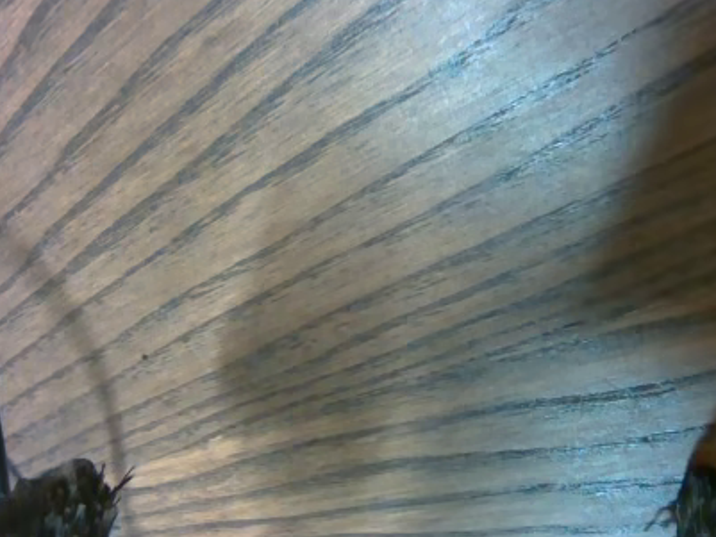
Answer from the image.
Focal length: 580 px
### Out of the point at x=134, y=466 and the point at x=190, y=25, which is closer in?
point at x=190, y=25

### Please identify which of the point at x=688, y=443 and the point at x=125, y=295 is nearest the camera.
point at x=688, y=443

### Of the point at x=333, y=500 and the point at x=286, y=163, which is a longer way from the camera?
point at x=333, y=500

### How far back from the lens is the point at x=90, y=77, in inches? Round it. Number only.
4

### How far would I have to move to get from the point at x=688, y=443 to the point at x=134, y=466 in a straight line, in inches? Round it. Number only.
5

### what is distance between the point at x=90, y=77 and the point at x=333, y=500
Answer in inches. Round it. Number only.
4

